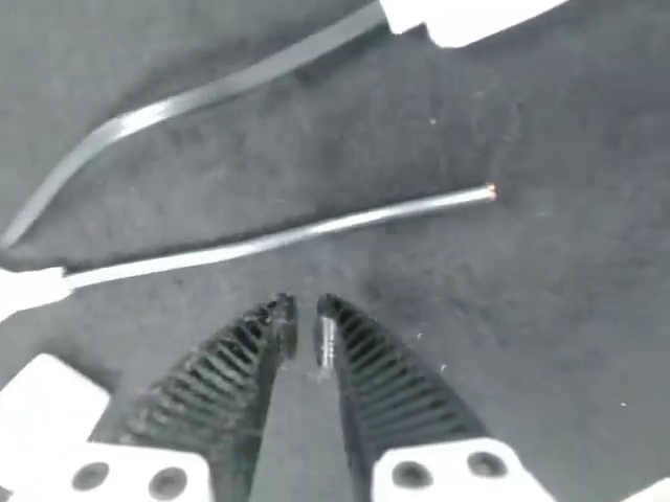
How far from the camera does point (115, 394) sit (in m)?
0.177

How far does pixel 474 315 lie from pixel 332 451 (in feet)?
0.269

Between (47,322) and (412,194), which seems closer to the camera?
(412,194)

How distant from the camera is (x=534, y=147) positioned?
4.98 inches

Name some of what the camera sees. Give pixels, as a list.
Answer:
- white block (461,14)

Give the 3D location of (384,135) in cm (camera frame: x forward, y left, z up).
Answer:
(12.6, -1.5, 2.9)

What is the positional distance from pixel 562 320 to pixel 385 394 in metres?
0.087

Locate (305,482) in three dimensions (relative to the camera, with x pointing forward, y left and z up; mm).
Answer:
(197, 10, -99)

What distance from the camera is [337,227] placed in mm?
139

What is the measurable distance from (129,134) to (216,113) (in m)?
0.025

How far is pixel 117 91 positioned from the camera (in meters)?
0.124

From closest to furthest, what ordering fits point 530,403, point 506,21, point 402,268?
point 506,21 → point 402,268 → point 530,403

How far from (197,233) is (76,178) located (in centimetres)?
3.7

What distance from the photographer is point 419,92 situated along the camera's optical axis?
4.74 inches

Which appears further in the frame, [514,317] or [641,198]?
[514,317]

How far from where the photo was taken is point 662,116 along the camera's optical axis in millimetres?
121

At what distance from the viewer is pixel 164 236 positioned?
14.4 centimetres

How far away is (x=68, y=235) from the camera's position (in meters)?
0.145
